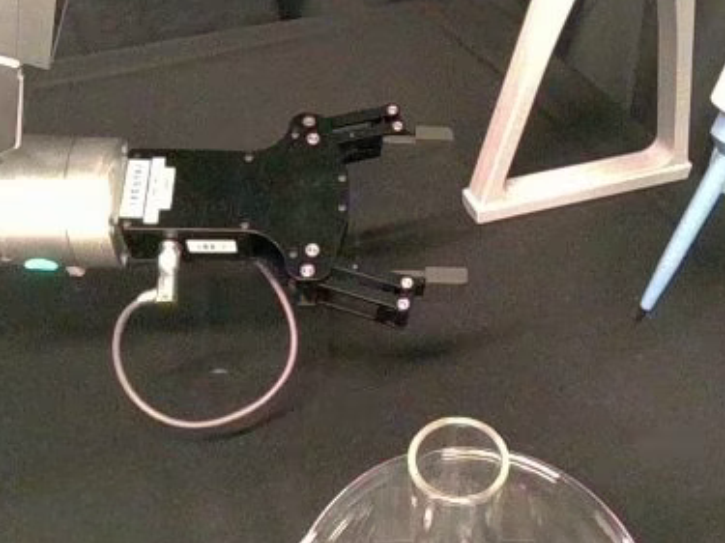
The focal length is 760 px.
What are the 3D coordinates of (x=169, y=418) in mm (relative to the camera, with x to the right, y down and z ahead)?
(-97, 74, 386)

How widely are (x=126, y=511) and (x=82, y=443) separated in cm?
4.9

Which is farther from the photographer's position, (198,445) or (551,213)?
(551,213)

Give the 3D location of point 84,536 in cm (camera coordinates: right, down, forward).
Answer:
(-12.3, 11.8, 34.1)

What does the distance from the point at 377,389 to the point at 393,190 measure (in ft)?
0.579

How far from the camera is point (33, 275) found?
1.545 ft

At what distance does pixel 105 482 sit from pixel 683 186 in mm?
411

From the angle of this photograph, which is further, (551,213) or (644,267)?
(551,213)

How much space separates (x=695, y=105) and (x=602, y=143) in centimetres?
31.2

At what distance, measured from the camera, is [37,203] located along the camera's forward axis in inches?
12.34

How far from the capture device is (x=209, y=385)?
15.79 inches

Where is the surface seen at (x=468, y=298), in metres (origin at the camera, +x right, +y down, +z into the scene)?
(0.063, 0.016, 0.448)

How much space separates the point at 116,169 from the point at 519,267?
24.8 centimetres

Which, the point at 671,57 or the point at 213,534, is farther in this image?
the point at 671,57

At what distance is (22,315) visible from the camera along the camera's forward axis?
445mm

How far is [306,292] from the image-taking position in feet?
1.078

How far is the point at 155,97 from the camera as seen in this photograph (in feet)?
2.100

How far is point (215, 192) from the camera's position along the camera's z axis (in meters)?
0.332

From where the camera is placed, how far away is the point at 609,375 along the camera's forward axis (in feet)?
1.319

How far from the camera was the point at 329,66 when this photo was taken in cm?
67.0

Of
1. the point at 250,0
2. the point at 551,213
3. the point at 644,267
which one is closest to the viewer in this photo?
the point at 644,267

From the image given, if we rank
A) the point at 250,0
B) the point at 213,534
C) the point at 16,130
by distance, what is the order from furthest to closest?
the point at 250,0
the point at 213,534
the point at 16,130

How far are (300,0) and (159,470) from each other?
1.706 feet
